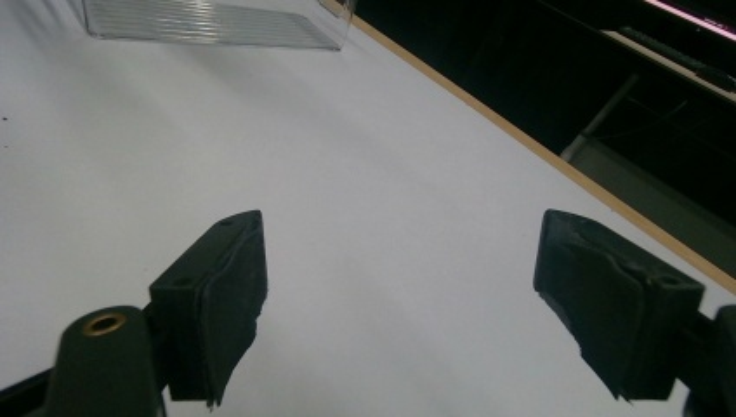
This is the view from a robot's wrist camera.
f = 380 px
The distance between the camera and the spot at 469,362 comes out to 0.19 m.
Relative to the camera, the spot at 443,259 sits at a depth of 0.24 m.
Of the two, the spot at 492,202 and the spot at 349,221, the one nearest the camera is the spot at 349,221.
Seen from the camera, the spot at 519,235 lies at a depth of 0.29 m.
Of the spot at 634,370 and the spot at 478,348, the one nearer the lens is the spot at 634,370.
